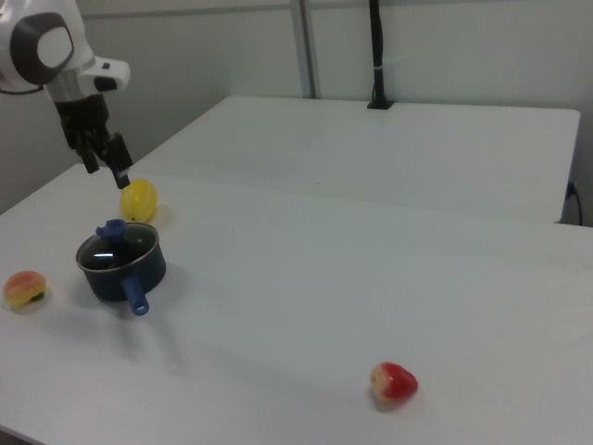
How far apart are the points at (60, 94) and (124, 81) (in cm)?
9.7
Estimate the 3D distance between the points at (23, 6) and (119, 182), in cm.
31.2
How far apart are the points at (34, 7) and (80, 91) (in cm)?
13.9
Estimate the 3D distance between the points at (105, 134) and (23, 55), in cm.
21.1
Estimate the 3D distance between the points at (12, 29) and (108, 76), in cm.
16.0
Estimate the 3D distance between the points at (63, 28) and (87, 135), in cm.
20.3
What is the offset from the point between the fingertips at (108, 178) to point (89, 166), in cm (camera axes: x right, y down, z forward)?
-3.9, -2.3, 1.1
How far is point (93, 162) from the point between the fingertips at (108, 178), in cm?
4.7
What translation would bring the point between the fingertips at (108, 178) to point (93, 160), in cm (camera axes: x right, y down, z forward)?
-3.3, -3.3, 1.4
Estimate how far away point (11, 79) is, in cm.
75.1
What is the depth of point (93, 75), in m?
0.854
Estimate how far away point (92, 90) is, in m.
0.866
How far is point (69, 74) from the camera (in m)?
0.841
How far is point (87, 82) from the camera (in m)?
0.856
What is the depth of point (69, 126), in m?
0.903
